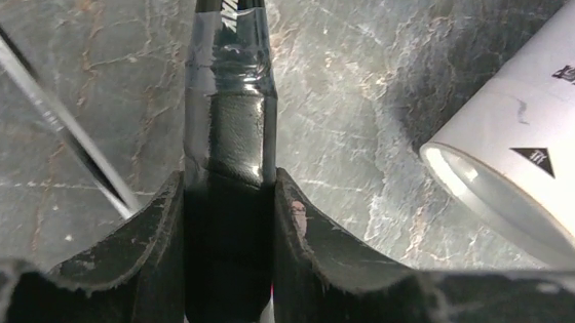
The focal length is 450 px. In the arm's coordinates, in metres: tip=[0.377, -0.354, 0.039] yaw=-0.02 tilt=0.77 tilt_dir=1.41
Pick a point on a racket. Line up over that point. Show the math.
Racket: pixel (230, 132)
Where the gripper would land: (230, 178)
Offset right in the image ~ -0.003 m
Offset up in the image ~ 0.020 m
Image right, in the arm's axes = (cos(yaw), sin(yaw)) = (cos(-0.02), sin(-0.02)) = (1.000, -0.020)
Image up, in the arm's axes = (-sin(yaw), cos(yaw)) = (0.020, 1.000)
Move = offset right * image right + offset up * image up = -0.003 * (1.000, -0.020) + 0.020 * (0.020, 1.000) = (-0.003, 0.020) m
New position = tip + move = (0.377, -0.354) + (-0.003, 0.020) = (0.374, -0.334) m
Length of the move = sqrt((-0.003)**2 + 0.020**2) = 0.02022 m
Lined up already (within 0.02 m)? 0.02022 >= 0.02, so no
